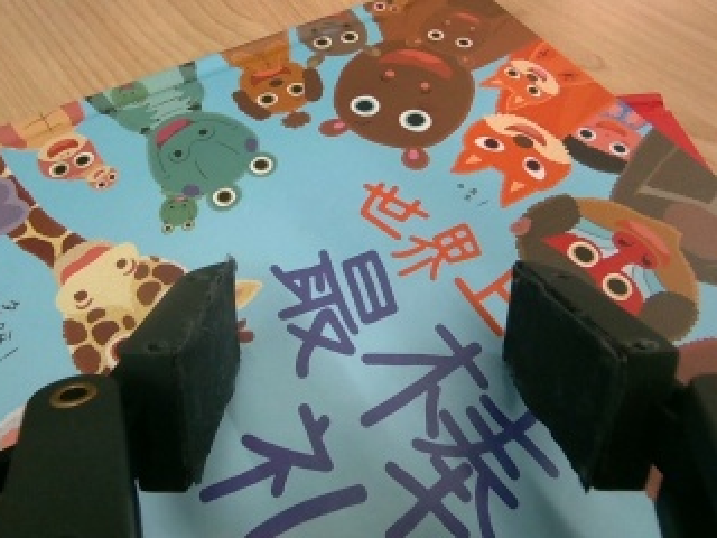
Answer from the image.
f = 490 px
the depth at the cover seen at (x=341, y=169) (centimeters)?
Its depth is about 13.5 centimeters.

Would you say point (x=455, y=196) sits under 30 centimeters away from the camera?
Yes

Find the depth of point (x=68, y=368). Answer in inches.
That's 4.0 inches.

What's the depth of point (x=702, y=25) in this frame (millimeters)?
210 millimeters from the camera.

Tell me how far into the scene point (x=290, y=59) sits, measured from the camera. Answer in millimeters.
About 158 millimeters.

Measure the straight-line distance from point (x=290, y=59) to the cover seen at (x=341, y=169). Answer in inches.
Best guess: 2.0 inches.

